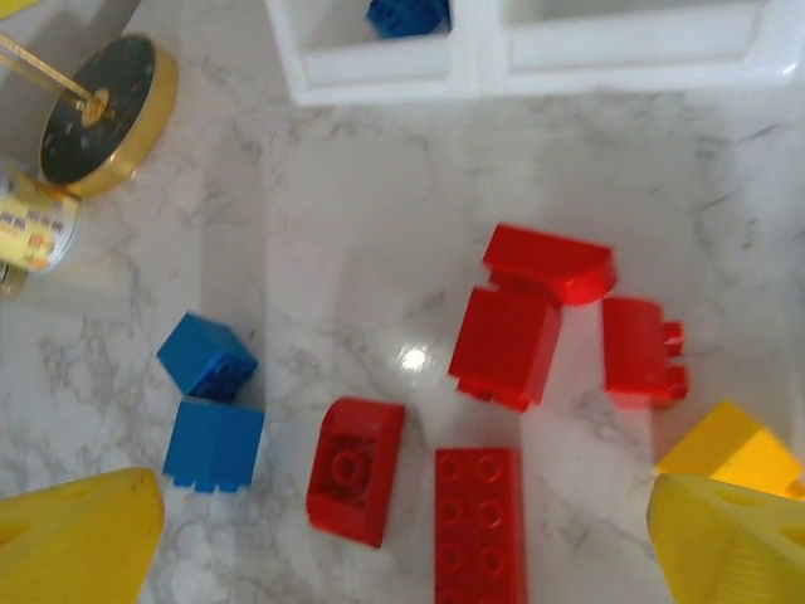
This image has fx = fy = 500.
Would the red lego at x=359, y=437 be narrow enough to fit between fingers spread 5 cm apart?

yes

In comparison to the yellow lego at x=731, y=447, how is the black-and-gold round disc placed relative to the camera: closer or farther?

farther

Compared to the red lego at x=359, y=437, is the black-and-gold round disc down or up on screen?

up

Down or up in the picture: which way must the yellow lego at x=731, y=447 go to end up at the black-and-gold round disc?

up

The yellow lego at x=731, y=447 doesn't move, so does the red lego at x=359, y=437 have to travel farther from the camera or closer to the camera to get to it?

closer

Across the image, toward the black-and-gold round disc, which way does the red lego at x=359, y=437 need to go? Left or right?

left

